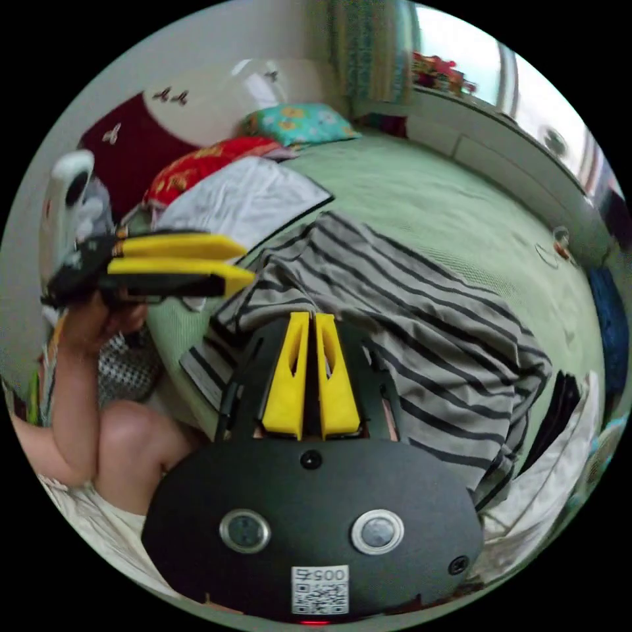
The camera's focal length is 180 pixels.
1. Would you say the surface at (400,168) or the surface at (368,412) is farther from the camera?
Probably the surface at (400,168).
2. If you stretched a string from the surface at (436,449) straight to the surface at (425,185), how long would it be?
I'd say 0.613 m.
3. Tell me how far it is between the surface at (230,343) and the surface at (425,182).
~0.652 m
